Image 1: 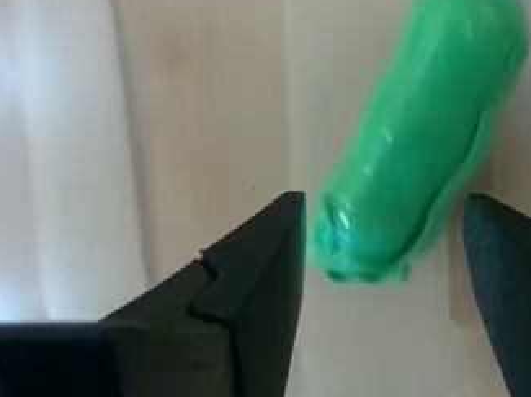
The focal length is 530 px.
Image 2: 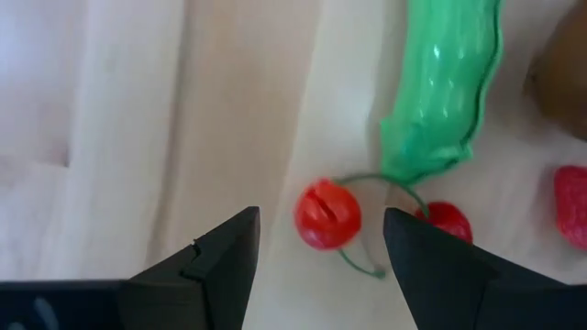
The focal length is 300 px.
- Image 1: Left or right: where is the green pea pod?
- right
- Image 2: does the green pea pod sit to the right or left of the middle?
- right
